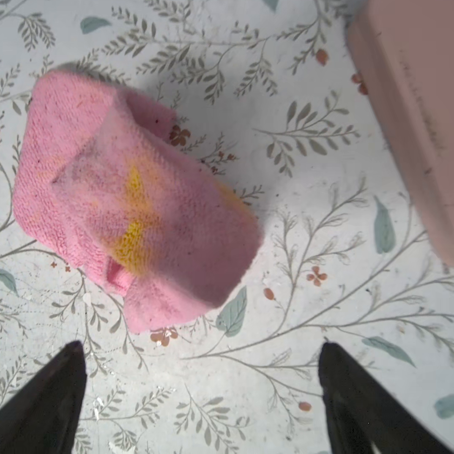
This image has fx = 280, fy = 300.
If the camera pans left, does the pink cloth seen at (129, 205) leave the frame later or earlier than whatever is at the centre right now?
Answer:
later
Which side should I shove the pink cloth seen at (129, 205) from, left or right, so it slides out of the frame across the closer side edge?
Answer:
right
